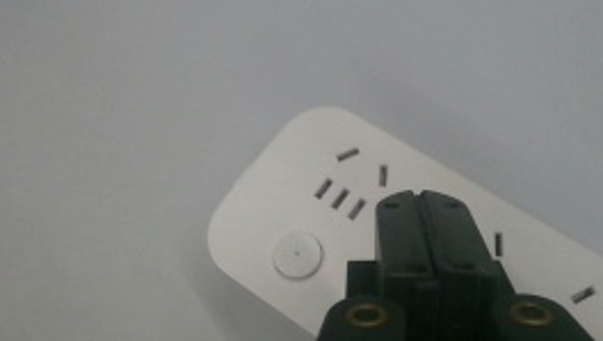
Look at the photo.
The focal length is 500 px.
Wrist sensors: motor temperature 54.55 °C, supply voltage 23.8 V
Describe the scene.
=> A white object with rounded corners and dark slots, resembling a power strip, lies on a plain pale grey surface. It has a round white button near one end. A dark gripper with two closed fingers and brass-coloured rings reaches in from the bottom and covers part of it.
distance camera the round button at (x=298, y=257)
Give it in cm. A rough figure will do. Number only.
=> 15
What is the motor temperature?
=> 54.55 °C
Depth estimate for point (x=595, y=42), please. Give it in cm. A rough figure will do. Number only.
=> 21
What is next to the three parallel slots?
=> A round white button
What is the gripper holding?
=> Nothing visible; its fingers look closed
